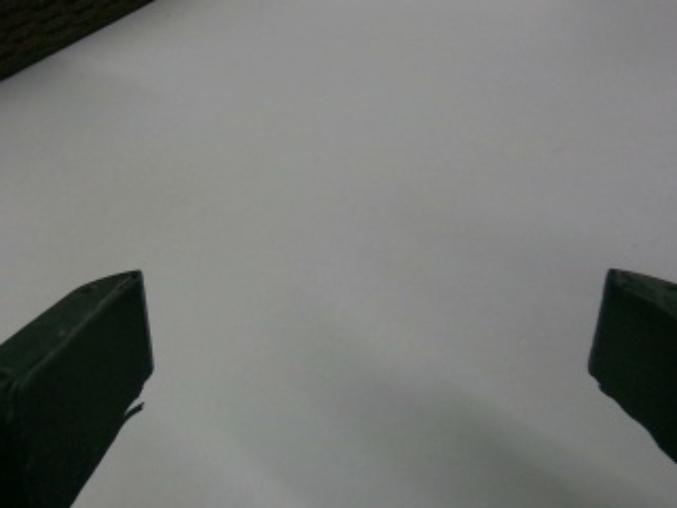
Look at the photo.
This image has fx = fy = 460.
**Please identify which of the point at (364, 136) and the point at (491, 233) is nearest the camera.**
the point at (491, 233)

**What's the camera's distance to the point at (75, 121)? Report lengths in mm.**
roughly 293 mm

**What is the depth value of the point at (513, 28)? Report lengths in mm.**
roughly 279 mm

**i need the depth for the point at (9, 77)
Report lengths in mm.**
roughly 361 mm

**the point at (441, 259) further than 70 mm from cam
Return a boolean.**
true

